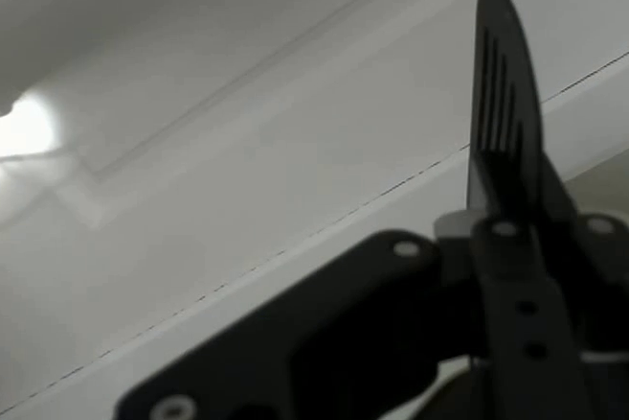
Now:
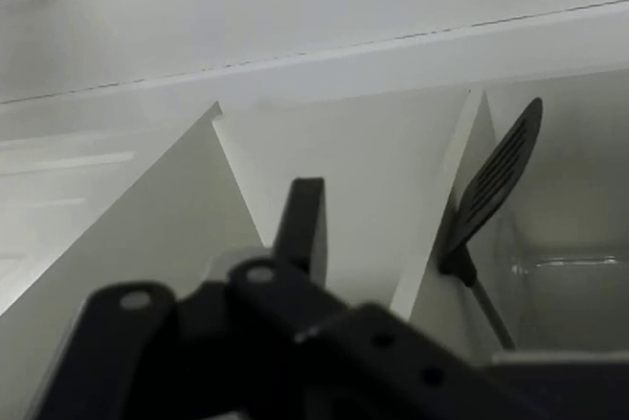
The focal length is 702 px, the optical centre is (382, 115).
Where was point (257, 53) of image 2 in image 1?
[229, 271]
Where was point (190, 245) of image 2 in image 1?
out of view
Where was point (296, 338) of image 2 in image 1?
on the gripper
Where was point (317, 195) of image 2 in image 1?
on the gripper
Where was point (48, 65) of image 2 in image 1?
out of view
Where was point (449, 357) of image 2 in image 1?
on the gripper
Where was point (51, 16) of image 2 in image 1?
out of view
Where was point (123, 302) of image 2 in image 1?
on the gripper
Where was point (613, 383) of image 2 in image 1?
on the gripper
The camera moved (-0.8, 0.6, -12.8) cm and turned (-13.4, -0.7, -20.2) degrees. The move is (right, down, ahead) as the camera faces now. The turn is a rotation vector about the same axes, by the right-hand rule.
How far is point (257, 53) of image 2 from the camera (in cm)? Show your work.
Match in image 1: (229, 271)
Lens distortion: small
With the camera's turn undone = (229, 271) rotated by (13.4, 0.7, 20.2) degrees = (225, 48)
Shift in x = 225 - 257 = -32 px
Pixels from centre = 225 - 382 = -157 px
Depth = (focal length * move right - pixels from centre * move ahead) / shift = (702 * (-0.8) - (-157) * (-12.8)) / (-32) = (-561.6 - 2009.6) / (-32) = -2571.2 / (-32) = 80.3 cm
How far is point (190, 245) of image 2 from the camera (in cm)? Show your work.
Match in image 1: out of view, so can't triangulate
Depth by eye: about 58.8 cm
